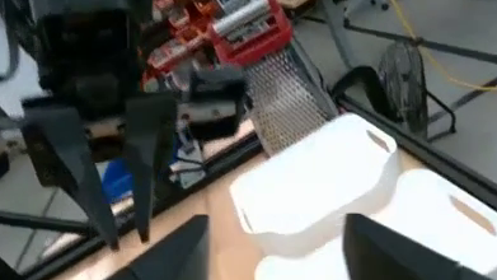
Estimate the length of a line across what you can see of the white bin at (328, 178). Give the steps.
Physical size ≈ 19.7 cm
Opposite edges: (245, 232), (394, 142)
Size in pixels = sqrt((394 - 245)^2 + (232 - 142)^2) = 174 px
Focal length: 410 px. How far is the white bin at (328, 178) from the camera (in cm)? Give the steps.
Distance from the camera = focal length * physical size / size in pixels = 410 * 19.7 / 174 = 46.4 cm
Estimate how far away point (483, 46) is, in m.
2.482
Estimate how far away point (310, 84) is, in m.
0.629
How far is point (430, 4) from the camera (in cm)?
347.2
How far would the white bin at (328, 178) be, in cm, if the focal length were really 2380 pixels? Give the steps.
Distance from the camera = focal length * physical size / size in pixels = 2380 * 19.7 / 174 = 269.5 cm
